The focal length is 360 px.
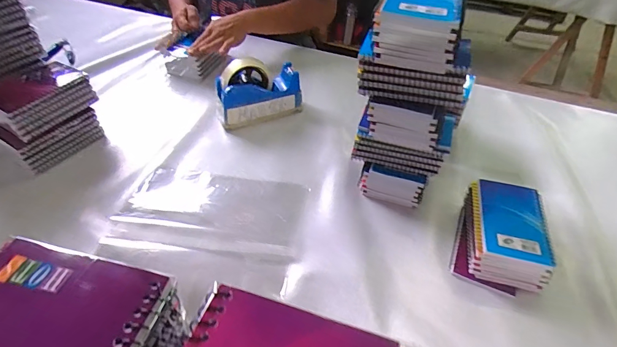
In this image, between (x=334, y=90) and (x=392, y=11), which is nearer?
(x=392, y=11)

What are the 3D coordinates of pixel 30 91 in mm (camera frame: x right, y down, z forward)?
(-457, -136, 601)

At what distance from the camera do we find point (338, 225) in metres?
0.522

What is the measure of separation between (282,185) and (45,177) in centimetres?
38.4

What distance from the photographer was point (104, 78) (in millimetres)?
700

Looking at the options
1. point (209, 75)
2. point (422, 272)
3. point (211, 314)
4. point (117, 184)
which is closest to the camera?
point (211, 314)

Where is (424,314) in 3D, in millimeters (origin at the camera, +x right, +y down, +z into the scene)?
(142, 172, 446)

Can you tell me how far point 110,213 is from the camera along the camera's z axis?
1.777 feet

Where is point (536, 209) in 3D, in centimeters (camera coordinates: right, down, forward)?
(31.1, 5.0, 49.6)

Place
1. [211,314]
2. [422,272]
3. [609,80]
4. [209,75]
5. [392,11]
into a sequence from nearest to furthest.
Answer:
[211,314], [392,11], [422,272], [209,75], [609,80]

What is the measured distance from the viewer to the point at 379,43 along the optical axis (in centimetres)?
41.1

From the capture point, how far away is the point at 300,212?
1.787 ft

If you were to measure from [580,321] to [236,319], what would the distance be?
46.7cm

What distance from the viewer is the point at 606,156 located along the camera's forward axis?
0.686m

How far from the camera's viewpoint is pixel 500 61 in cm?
223.7

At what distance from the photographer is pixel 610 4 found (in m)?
1.541

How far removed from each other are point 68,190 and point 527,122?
854 millimetres

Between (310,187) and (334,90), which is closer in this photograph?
(310,187)

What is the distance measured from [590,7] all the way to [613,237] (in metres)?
1.523

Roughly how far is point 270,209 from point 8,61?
466mm

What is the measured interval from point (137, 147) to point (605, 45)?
211.1 cm

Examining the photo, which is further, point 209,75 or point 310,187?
point 209,75

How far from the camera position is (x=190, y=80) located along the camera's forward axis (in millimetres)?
746
